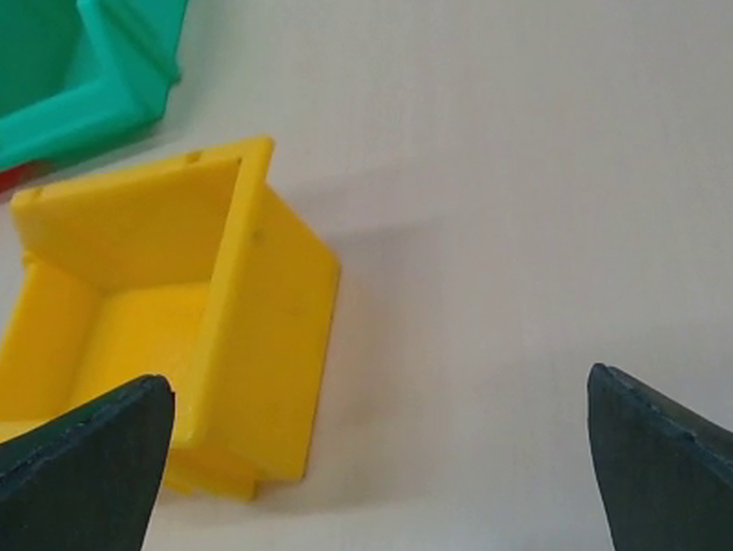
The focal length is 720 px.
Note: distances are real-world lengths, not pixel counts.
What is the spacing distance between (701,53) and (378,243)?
0.161 metres

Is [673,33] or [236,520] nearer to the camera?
[236,520]

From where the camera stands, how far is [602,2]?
1.121 ft

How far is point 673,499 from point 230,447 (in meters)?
0.169

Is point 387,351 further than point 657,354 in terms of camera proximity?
Yes

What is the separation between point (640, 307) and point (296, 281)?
13.2 cm

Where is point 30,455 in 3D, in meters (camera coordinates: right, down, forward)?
(-0.046, 0.025, 0.100)

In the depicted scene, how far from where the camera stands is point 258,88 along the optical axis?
1.412 feet

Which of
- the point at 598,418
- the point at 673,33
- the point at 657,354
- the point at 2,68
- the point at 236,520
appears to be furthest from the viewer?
the point at 2,68

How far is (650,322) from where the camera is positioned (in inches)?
9.96

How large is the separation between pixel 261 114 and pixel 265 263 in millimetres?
173

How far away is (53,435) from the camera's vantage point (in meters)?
0.109

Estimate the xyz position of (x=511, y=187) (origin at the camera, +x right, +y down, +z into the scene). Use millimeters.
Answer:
(63, -38, 310)

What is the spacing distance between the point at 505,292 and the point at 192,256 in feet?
0.494

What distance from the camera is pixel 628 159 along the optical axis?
11.46 inches

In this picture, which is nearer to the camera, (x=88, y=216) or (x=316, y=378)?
(x=316, y=378)

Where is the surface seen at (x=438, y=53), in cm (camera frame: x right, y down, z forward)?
(3.8, -11.5, 37.5)

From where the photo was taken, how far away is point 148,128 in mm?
460

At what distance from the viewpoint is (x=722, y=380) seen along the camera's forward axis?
0.231 m

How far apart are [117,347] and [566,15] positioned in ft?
0.901

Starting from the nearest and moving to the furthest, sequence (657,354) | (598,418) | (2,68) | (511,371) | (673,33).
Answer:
(598,418) → (657,354) → (511,371) → (673,33) → (2,68)

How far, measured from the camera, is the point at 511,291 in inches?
11.21

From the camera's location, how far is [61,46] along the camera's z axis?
1.766ft
